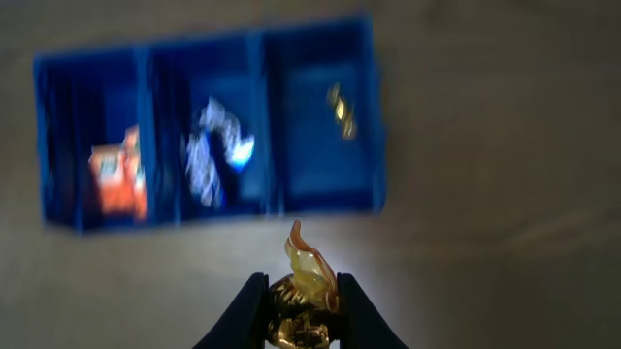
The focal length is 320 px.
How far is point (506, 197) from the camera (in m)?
0.33
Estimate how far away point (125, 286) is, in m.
0.35
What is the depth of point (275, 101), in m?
0.31
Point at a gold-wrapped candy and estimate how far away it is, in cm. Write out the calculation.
Location: (305, 315)
Opposite edges: (275, 283), (336, 286)
Span in pixels = sqrt((336 - 275)^2 + (286 - 283)^2) = 61 px
Physical span ≈ 1.6 cm
Distance = focal length * physical span / span in pixels = 320 * 1.6 / 61 = 8.4 cm
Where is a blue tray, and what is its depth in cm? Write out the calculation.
Location: (270, 69)
Opposite edges: (38, 134), (380, 113)
Span in pixels = sqrt((380 - 38)^2 + (134 - 113)^2) = 343 px
Physical span ≈ 29.3 cm
Distance = focal length * physical span / span in pixels = 320 * 29.3 / 343 = 27.3 cm
